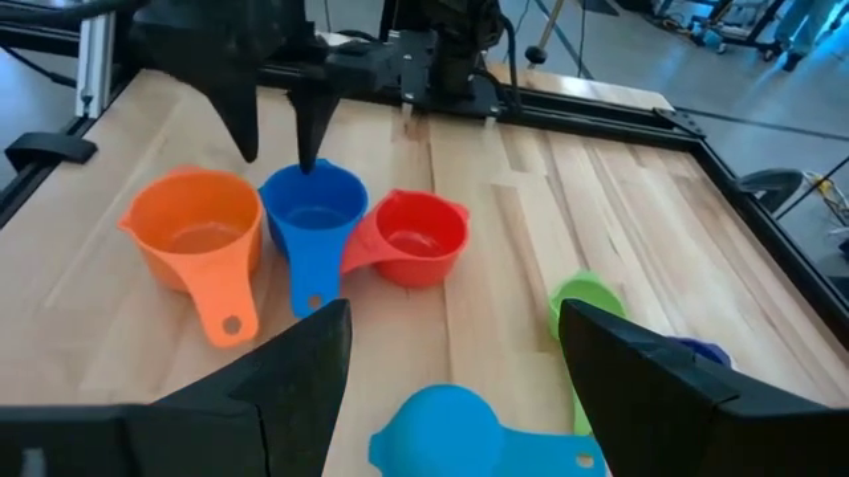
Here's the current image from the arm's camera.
**If a laser dot intended for the orange cup @ <193, 217> fell on the green cup @ <585, 286>, would the dot be off to the left or right of where it should be?**
Right.

**If a tape measure were stretched from the orange cup @ <193, 217> to the green cup @ <585, 286>, which way would it unroll in the image, left or right?**
Right.

**After a quarter turn clockwise of the image, which of the blue top cup @ <316, 200> or the green cup @ <585, 286> lies closer to the right edge?**
The blue top cup.

**Turn the image upside down: which of the green cup @ <585, 286> or the blue top cup @ <316, 200> would now appear higher?**
The green cup.

